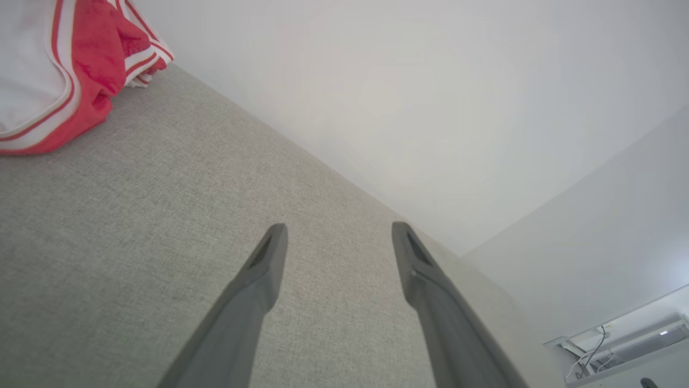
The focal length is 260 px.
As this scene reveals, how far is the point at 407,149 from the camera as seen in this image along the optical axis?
2.029 ft

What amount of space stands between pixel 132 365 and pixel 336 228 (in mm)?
204

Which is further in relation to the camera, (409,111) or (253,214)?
(409,111)

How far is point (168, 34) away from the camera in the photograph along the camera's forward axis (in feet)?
1.582

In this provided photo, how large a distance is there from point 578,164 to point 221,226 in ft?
2.605

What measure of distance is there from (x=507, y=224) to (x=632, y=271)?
22.10 inches

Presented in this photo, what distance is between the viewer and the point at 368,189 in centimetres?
68.8

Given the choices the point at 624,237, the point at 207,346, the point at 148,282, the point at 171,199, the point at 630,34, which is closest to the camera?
the point at 207,346

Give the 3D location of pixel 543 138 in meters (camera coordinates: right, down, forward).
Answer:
(0.458, -0.113, 0.594)

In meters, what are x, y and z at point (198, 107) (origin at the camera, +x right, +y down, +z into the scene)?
(-0.174, -0.097, 0.319)

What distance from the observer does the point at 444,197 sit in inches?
27.55

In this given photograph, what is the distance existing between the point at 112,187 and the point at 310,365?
194 millimetres

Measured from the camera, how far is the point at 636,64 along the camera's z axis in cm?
49.1

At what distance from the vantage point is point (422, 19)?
0.462m

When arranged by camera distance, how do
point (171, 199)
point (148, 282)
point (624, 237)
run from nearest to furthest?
point (148, 282) → point (171, 199) → point (624, 237)

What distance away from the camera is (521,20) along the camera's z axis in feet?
1.497

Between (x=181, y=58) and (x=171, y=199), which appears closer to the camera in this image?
(x=171, y=199)

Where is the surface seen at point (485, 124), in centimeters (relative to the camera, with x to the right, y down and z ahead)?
(31.3, -13.8, 57.8)

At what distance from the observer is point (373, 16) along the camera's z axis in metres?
0.462

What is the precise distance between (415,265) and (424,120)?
546 millimetres

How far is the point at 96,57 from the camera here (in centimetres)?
20.1

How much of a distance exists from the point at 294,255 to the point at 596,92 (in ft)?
2.258

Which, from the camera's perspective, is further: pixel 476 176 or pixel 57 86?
pixel 476 176
